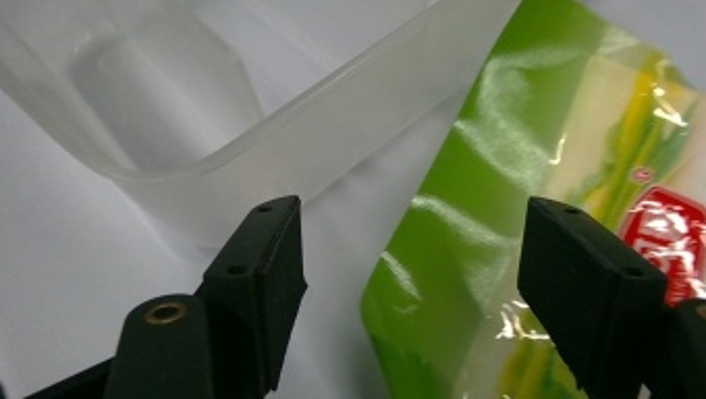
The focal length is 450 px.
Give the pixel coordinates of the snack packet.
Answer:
(667, 240)

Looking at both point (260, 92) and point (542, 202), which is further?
point (260, 92)

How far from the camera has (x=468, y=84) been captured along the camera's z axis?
170 mm

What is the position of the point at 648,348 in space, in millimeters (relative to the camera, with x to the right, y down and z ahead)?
(46, 23, 67)

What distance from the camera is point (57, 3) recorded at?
0.584ft

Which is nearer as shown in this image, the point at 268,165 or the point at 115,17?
the point at 268,165

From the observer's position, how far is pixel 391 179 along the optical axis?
15.3cm

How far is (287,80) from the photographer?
0.180 m

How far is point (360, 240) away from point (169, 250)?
0.198ft

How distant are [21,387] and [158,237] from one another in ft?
0.173

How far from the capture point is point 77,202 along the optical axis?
15.5 centimetres

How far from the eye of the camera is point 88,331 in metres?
0.131

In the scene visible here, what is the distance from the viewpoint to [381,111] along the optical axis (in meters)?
0.136

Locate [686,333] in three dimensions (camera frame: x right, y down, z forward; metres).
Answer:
(0.045, 0.018, 0.058)

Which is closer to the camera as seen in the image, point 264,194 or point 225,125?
point 264,194

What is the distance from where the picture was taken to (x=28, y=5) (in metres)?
0.172

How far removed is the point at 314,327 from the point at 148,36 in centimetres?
14.6
